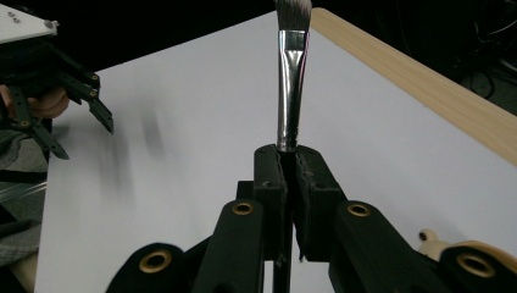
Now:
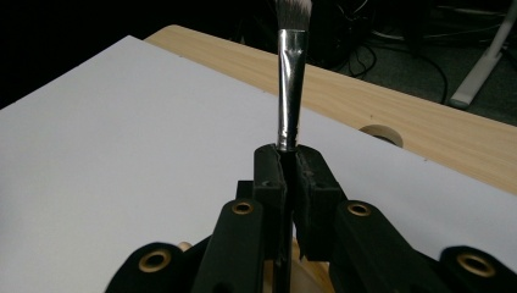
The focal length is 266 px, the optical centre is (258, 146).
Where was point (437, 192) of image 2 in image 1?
out of view
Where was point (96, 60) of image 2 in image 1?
[251, 25]
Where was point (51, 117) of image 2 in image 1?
[212, 68]
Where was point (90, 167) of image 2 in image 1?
[252, 124]
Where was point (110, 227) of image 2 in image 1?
hidden
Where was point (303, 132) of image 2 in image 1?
[468, 160]
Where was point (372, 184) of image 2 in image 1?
out of view
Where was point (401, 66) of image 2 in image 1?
out of view
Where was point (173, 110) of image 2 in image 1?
[331, 96]
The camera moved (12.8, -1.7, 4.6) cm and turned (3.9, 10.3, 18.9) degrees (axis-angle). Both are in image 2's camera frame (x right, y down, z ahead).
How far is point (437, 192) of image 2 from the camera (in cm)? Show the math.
Same point in image 1: out of view, so can't triangulate
Depth ~ 21.8 cm
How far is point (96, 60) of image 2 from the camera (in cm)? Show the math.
Same point in image 1: (251, 25)
Lens distortion: small
Without the rotation = (251, 25) rotated by (-3.9, -10.3, -18.9) degrees = (168, 59)
Disparity in x = 168 - 96 = 72 px
Pixels from centre = 168 - 258 = -90 px
Depth = (focal length * move right - pixels from centre * move ahead) / disparity = (266 * 12.8 - (-90) * 4.6) / 72 = (3404.8 - (-414)) / 72 = 3818.8 / 72 = 53.0 cm
